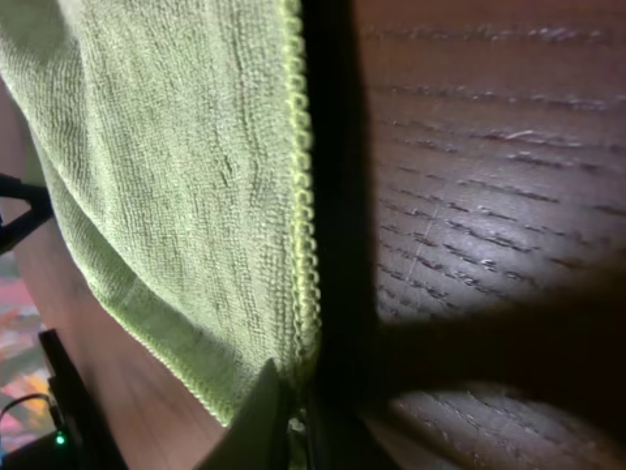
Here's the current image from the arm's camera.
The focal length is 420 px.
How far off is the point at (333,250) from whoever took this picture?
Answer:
8.4 cm
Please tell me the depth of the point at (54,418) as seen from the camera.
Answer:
46.2 cm
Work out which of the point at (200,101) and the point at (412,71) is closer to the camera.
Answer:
the point at (412,71)
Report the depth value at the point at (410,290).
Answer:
7.2 cm
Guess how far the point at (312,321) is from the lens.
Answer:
8.6 cm
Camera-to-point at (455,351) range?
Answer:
6.9 cm
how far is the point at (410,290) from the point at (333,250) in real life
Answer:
1.8 cm
